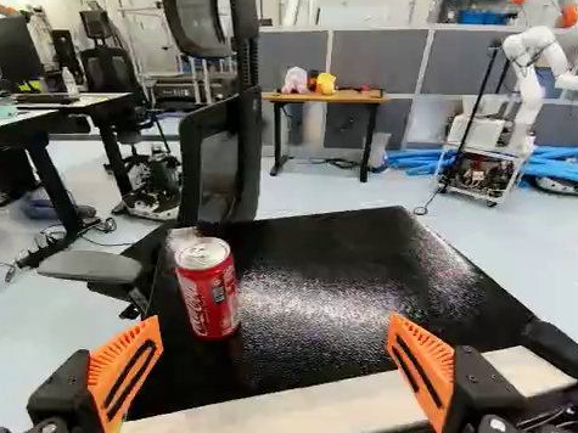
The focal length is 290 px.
How wide is the red drink can @ (x=206, y=286), for grasping purposes, in cm?
About 5 cm, judging by the image.
Compute the norm of the vector from the red drink can @ (x=206, y=286) to the office chair @ (x=219, y=152). (in cm)
It comes to 46 cm.
What's the real length of the red drink can @ (x=206, y=286), longest dimension, in cm?
Best guess, 12 cm.
